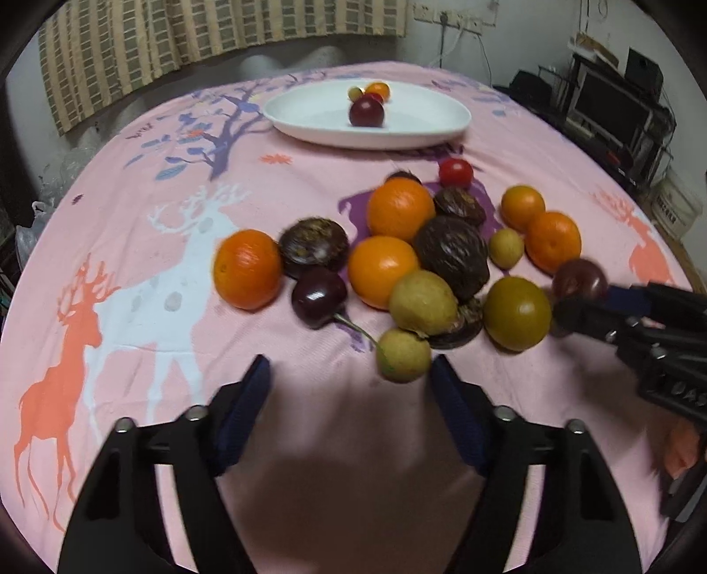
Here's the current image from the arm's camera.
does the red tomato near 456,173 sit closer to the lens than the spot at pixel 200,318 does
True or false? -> False
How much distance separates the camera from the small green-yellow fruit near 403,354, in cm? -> ~11.2 centimetres
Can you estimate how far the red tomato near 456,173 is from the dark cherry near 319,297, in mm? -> ~162 millimetres
